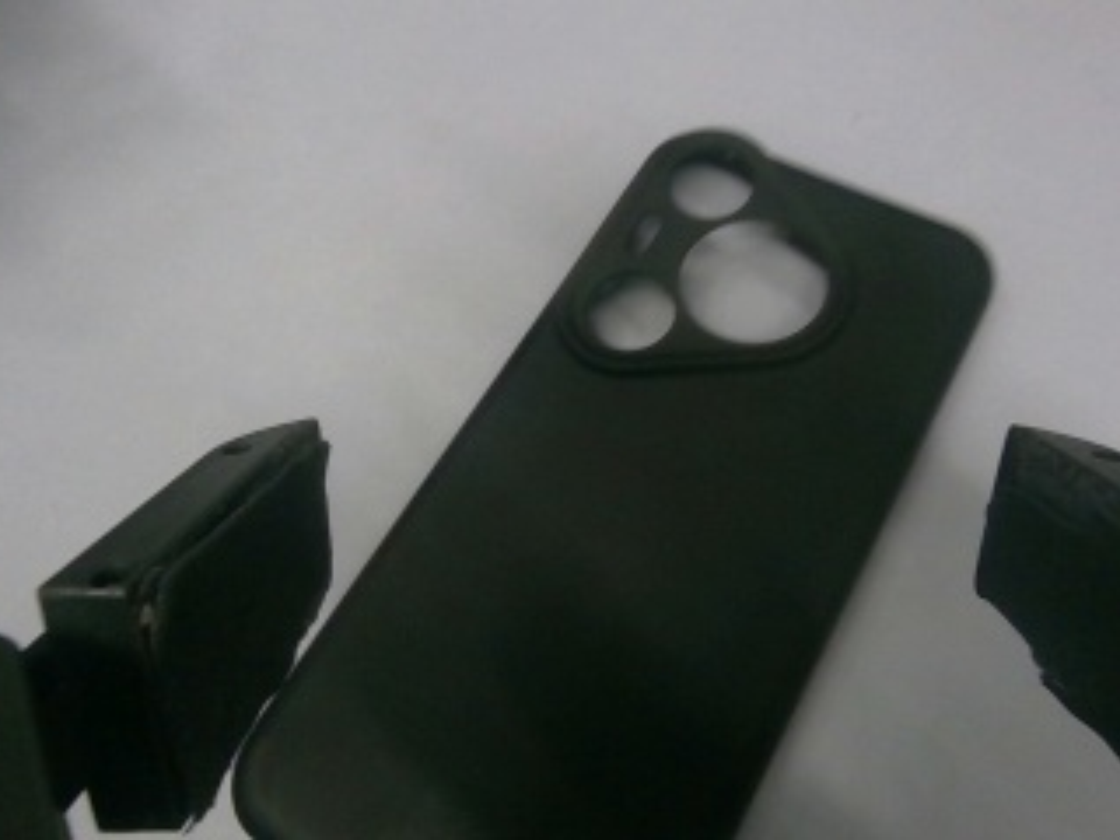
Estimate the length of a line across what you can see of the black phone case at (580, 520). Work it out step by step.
Real size ~ 7.6 cm
Edges: (444, 455), (823, 637)
Apparent size = sqrt((823 - 444)**2 + (637 - 455)**2) = 420 px
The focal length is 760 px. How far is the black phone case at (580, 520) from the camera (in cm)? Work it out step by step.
Distance = focal length * real size / apparent size = 760 * 7.6 / 420 = 13.8 cm
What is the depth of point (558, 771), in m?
0.123
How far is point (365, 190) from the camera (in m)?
0.188
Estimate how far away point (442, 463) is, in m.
0.147
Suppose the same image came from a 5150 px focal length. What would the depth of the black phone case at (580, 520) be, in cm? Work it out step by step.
Distance = focal length * real size / apparent size = 5150 * 7.6 / 420 = 93.2 cm
